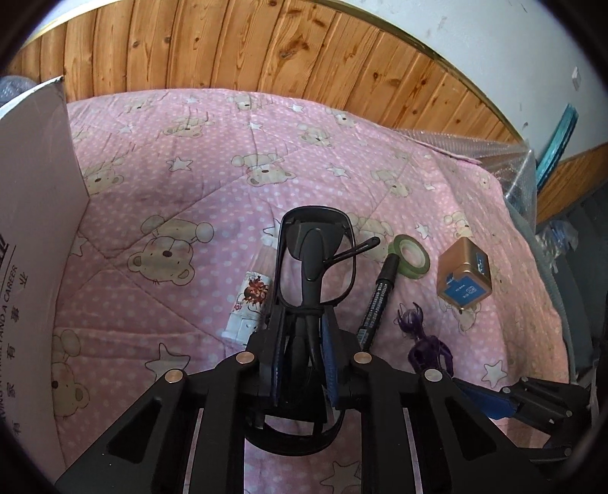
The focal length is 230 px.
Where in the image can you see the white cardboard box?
(35, 213)

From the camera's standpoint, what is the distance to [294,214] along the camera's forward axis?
15.7 cm

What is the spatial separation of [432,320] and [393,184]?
0.195 metres

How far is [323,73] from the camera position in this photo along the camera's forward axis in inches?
13.82

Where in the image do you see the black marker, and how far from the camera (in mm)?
(377,301), 165 mm

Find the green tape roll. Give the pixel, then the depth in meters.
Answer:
(413, 257), 0.215 meters

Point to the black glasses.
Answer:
[318,263]

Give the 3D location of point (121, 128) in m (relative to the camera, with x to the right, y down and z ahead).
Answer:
(-0.239, -0.165, 0.211)

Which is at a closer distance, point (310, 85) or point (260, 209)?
point (260, 209)

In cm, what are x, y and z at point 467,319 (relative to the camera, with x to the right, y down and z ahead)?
(17.7, 7.2, 19.6)

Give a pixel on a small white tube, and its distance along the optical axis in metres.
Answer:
(249,304), 0.137 metres

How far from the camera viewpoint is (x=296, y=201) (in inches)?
8.46

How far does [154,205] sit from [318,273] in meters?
0.145

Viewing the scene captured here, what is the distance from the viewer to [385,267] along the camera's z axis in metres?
0.189

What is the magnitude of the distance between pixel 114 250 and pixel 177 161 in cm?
11.5

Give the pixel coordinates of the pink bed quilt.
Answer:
(190,198)

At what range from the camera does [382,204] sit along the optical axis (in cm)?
25.9

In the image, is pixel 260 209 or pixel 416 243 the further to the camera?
pixel 416 243

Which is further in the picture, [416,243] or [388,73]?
[388,73]

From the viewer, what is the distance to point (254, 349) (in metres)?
0.086

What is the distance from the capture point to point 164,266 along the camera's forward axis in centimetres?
14.1

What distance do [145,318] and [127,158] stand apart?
180 millimetres

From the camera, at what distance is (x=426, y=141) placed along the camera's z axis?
0.481 metres
